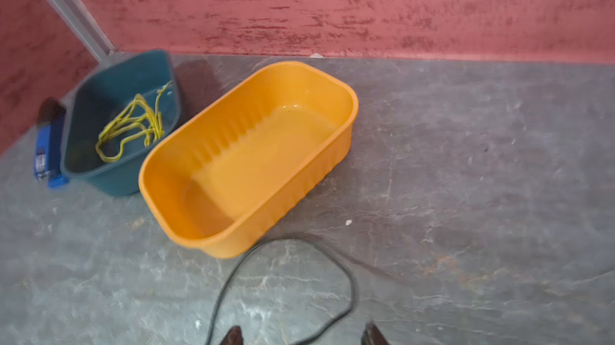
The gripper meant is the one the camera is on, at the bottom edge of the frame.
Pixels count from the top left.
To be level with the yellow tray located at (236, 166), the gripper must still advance 28 cm.
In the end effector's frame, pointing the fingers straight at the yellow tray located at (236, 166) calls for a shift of 8 cm left and 5 cm down.
